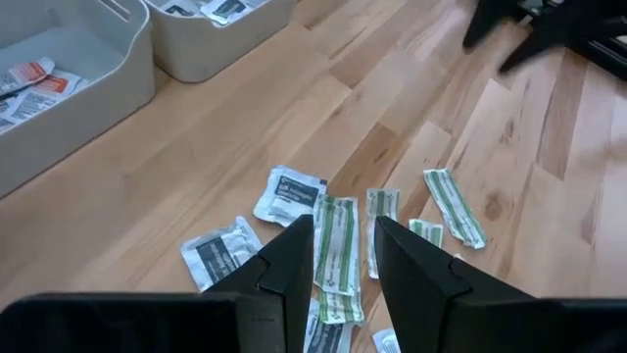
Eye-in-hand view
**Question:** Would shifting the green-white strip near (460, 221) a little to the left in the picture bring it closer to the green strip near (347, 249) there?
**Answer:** Yes.

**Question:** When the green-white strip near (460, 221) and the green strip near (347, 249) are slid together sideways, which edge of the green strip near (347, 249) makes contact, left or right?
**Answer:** Right.

